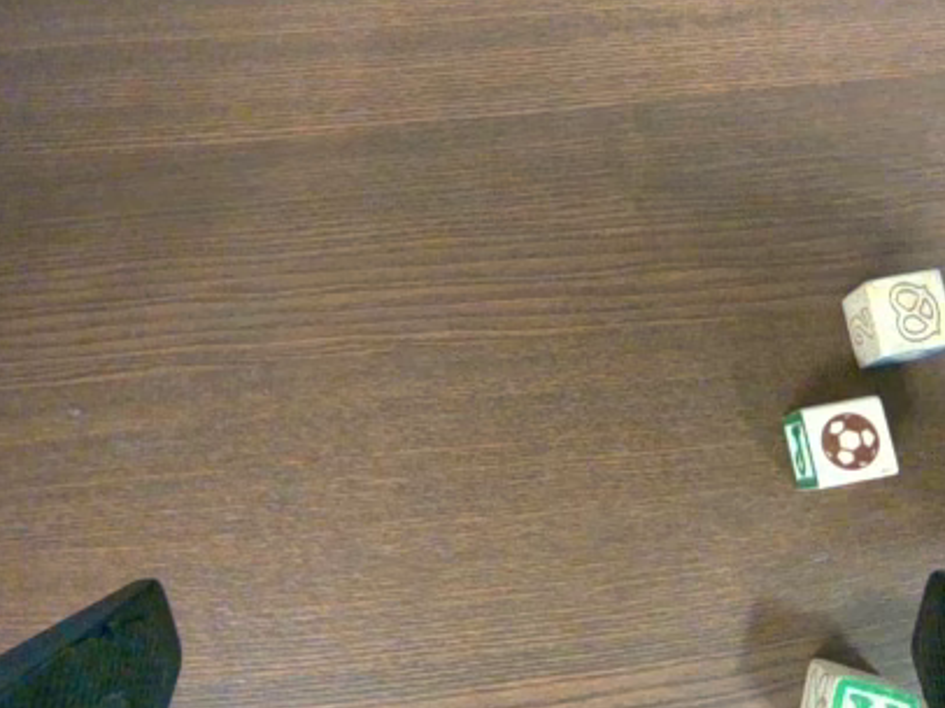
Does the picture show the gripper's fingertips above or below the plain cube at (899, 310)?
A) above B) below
B)
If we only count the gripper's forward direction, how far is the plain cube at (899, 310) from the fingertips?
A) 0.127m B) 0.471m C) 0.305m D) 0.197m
D)
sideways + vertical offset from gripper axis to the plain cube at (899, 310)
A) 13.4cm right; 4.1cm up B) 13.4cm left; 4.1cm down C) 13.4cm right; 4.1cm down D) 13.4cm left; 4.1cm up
C)
